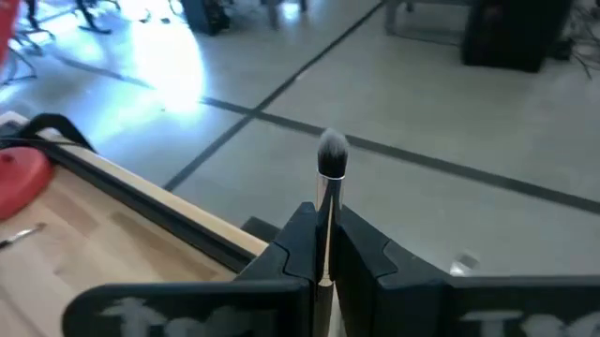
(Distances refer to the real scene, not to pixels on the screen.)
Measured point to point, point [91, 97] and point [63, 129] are 96.3 in apart.
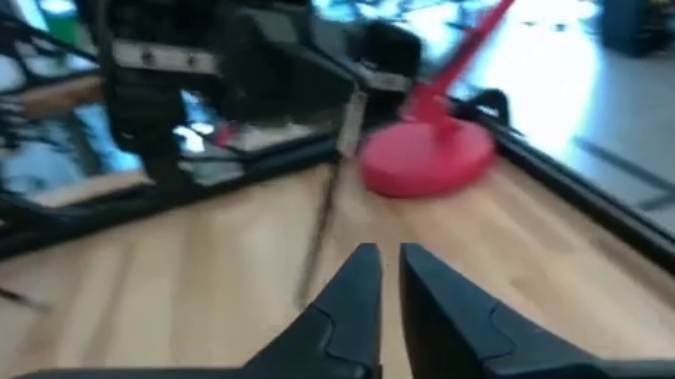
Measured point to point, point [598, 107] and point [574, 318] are 98.9 in apart.
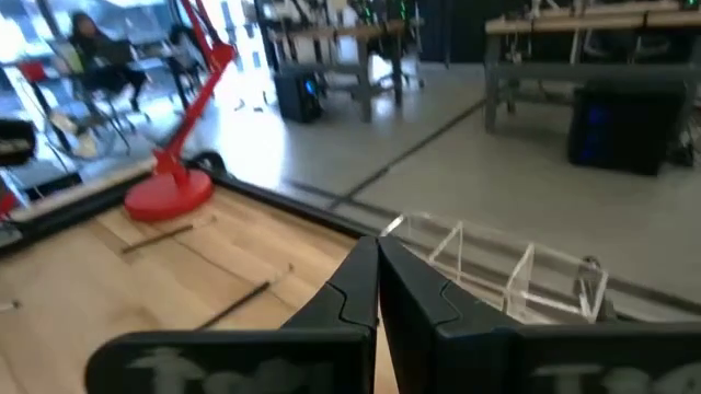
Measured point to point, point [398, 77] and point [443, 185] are 76.7 in apart.
